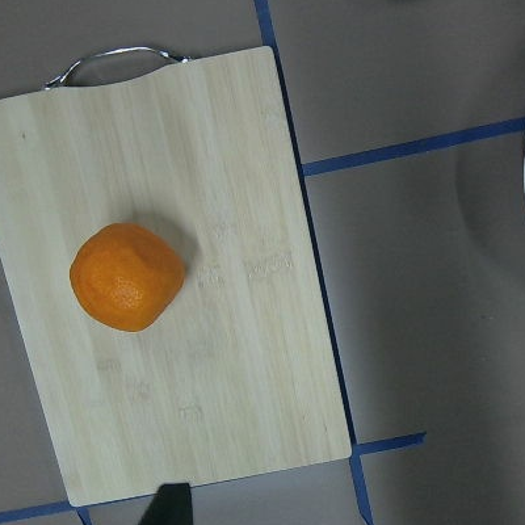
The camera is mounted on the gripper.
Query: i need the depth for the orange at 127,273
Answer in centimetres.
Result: roughly 42.2 centimetres
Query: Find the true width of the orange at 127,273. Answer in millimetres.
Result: roughly 71 millimetres
